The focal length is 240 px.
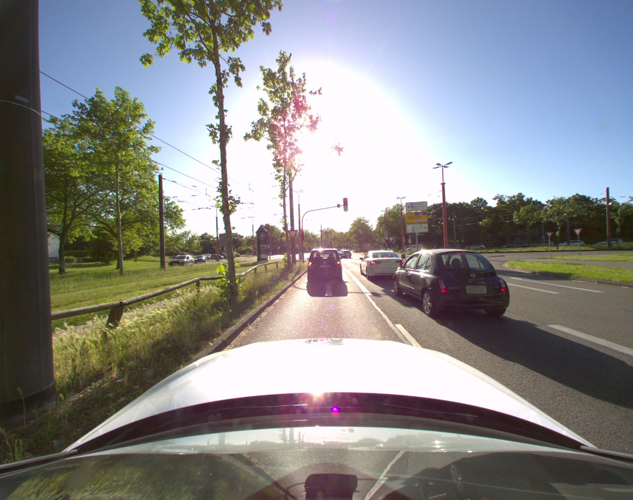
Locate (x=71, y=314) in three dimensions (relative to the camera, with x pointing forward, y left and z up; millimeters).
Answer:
(5726, 6026, -1579)

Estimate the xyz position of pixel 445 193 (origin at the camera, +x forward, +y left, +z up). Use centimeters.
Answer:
(3206, -1683, 736)

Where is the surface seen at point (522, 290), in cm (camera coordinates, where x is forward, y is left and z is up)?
(816, -696, -142)

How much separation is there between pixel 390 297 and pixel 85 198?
34.3 metres

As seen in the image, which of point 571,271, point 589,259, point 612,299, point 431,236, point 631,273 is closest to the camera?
point 612,299

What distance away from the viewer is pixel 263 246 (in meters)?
33.5

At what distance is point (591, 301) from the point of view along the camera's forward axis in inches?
250

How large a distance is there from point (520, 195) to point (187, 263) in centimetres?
8015

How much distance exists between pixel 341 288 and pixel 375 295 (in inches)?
79.4

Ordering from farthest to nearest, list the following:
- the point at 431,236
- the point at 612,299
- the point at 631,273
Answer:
the point at 431,236 > the point at 631,273 > the point at 612,299

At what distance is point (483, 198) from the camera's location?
225 ft

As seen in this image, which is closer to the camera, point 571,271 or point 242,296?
point 242,296

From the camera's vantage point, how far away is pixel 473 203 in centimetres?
6999

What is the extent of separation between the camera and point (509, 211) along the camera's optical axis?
2509 inches

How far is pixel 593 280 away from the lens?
9413mm

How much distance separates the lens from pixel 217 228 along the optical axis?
179 feet

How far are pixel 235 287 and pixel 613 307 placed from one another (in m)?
9.59

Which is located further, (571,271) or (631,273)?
(571,271)

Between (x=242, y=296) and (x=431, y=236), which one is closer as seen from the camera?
(x=242, y=296)

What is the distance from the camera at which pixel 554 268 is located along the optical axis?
12663 mm

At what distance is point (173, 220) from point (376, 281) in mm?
31955

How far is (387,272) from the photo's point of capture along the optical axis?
440 inches

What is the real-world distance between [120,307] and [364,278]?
9.94m
